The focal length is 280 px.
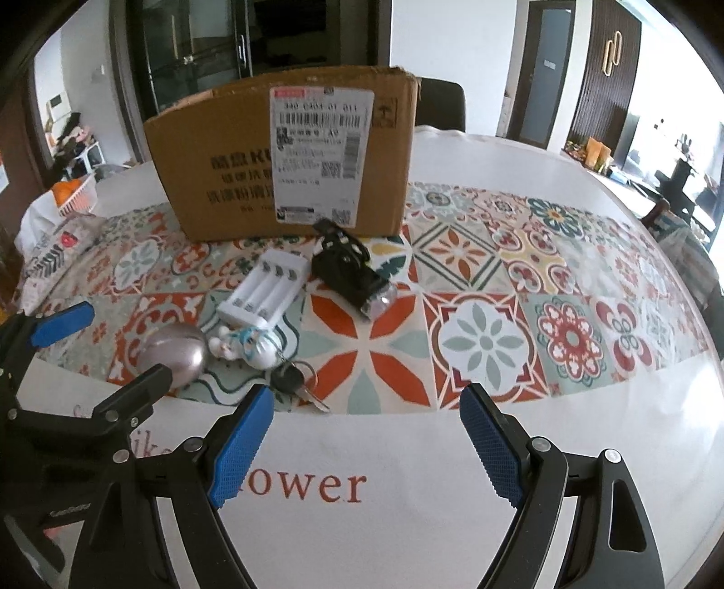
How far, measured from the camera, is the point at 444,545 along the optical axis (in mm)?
106

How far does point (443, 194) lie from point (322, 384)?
276 millimetres

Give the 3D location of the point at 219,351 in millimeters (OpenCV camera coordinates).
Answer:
(-95, 37, 167)

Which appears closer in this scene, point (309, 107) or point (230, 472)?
point (230, 472)

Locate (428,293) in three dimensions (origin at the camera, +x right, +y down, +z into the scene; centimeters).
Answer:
(5.4, -0.1, 22.5)

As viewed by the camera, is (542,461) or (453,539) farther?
(453,539)

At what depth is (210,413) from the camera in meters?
0.16

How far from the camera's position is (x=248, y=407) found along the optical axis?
90 mm

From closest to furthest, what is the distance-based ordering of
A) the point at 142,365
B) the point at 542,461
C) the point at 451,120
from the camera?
the point at 542,461
the point at 142,365
the point at 451,120

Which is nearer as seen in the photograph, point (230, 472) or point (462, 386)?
point (230, 472)

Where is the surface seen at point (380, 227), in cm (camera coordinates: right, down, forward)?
(1.7, -6.3, 25.6)

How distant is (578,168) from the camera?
0.50 meters

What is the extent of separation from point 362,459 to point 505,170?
485 millimetres

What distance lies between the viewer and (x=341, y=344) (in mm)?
194

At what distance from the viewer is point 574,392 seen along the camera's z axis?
16.2 cm

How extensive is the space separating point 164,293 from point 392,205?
23.3 cm

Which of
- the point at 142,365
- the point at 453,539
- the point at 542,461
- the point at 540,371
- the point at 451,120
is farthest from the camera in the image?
the point at 451,120

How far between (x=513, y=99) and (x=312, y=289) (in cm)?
380.4

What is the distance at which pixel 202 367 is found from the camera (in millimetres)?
167

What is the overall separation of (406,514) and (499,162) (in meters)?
0.54

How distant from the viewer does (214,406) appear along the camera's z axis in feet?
0.53

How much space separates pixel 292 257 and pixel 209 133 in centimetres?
13.2

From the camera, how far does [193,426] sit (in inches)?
5.91
